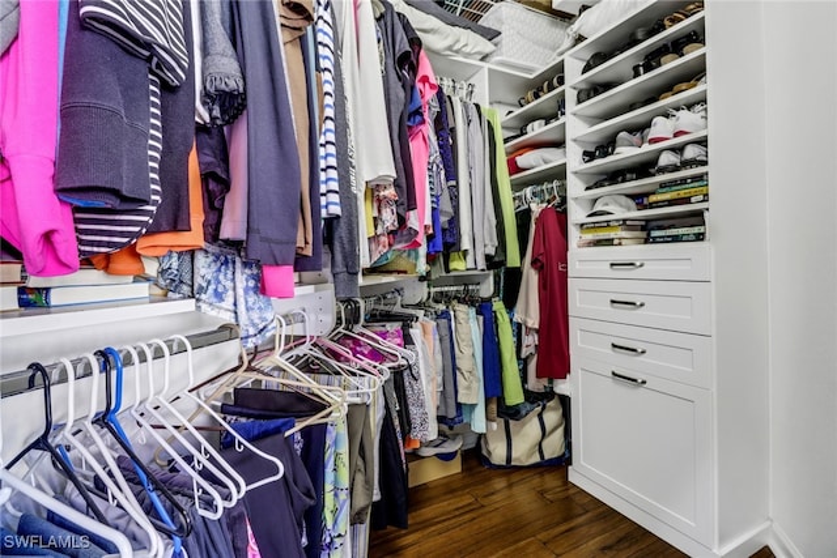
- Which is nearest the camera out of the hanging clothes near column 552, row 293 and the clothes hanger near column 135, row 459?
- The clothes hanger
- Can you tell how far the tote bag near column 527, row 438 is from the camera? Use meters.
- Roughly 2.111 m
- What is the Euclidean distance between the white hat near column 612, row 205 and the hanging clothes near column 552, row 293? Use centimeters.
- Roughly 42.3 cm
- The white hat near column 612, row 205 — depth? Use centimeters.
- Roughly 184.0 cm
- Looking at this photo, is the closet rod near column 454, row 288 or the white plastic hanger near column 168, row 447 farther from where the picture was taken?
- The closet rod
